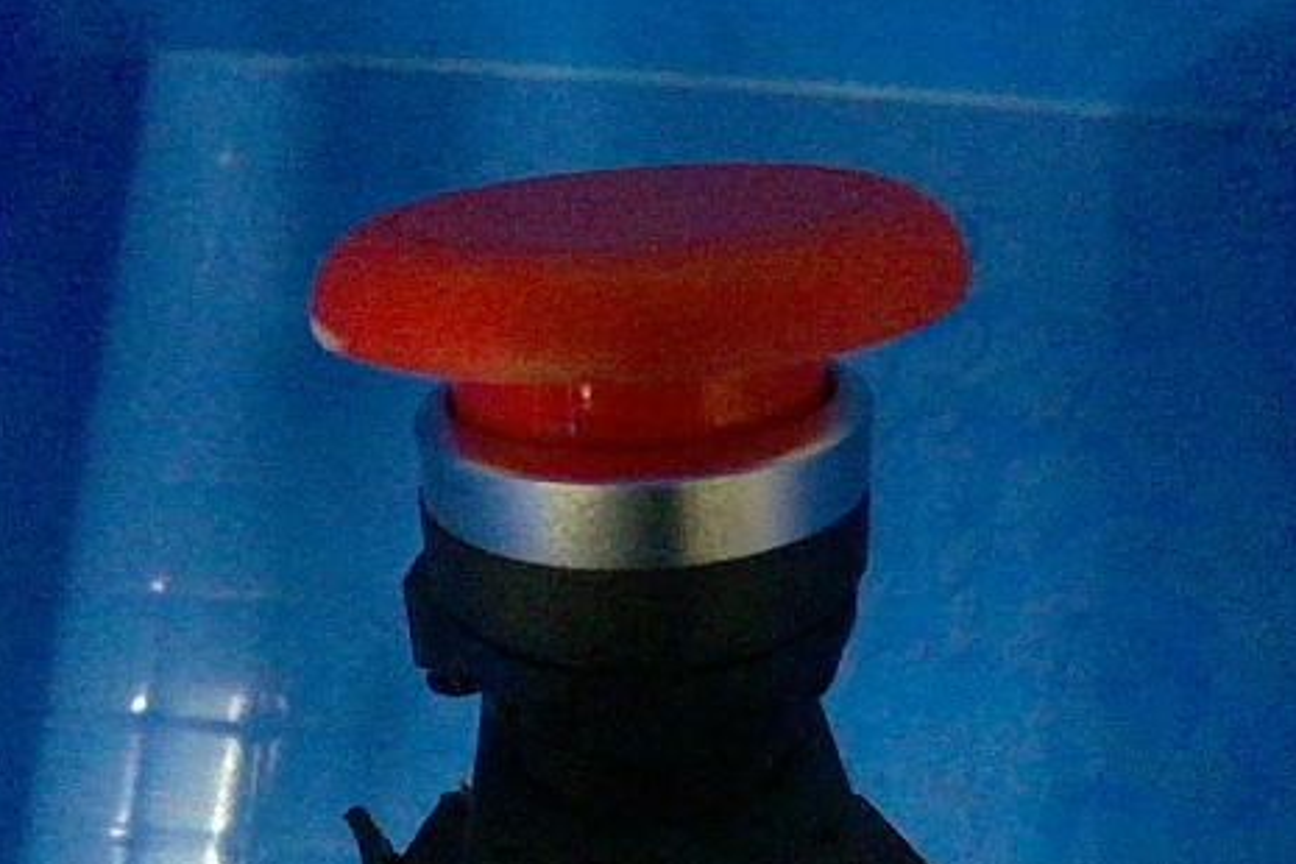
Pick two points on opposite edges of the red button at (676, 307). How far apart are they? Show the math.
Actual size ≈ 4.0 cm
Opposite edges: (313, 307), (949, 307)
Size in pixels = 949 − 313 = 636 px
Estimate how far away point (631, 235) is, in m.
0.065
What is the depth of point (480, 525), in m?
0.071
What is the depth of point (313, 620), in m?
0.229
